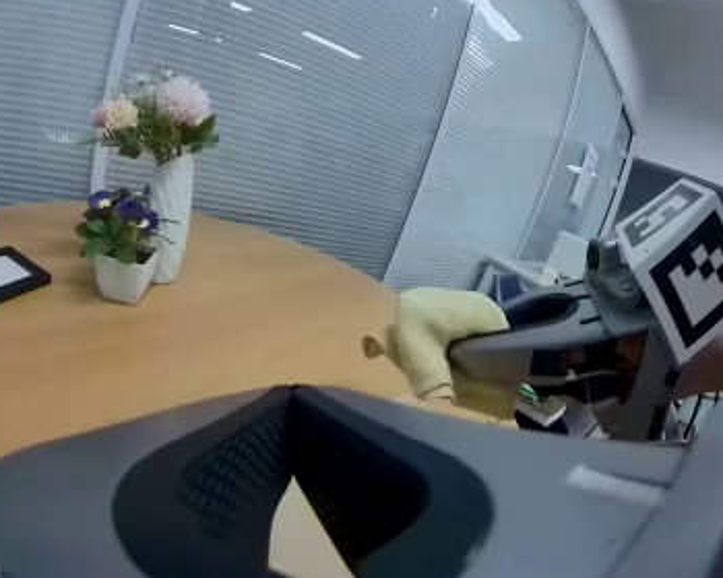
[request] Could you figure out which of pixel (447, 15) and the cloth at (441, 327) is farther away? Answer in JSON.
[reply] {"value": "pixel (447, 15)"}
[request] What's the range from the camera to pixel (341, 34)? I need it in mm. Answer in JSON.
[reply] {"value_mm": 740}
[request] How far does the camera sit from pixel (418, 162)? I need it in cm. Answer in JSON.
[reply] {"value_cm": 114.4}
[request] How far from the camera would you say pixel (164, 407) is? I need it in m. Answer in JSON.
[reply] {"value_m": 0.247}
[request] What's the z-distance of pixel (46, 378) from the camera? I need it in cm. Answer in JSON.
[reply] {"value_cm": 19.7}
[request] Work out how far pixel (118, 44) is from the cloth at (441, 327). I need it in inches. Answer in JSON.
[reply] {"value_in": 33.9}
